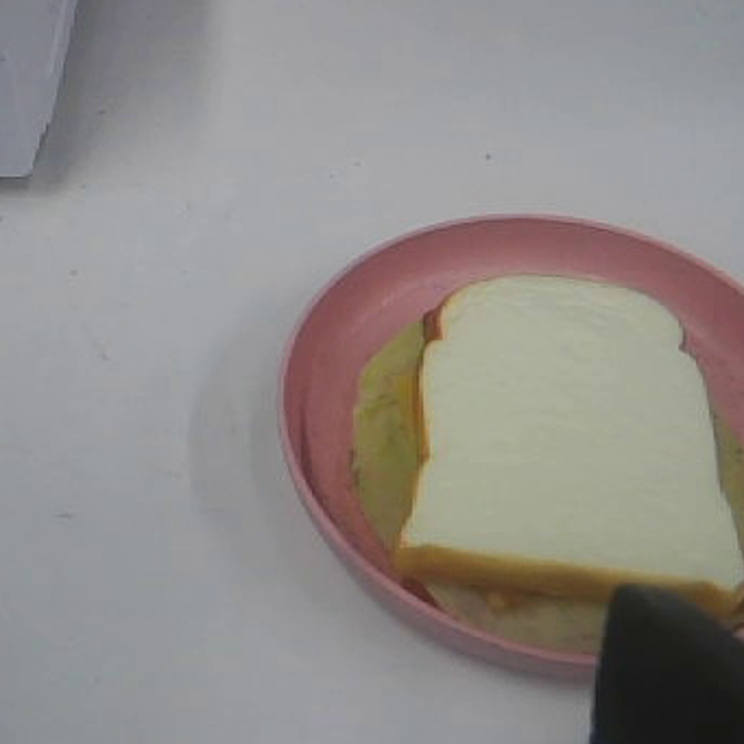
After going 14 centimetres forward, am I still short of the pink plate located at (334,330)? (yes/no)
Yes.
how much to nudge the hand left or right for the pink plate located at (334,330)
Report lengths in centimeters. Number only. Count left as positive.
-3.1
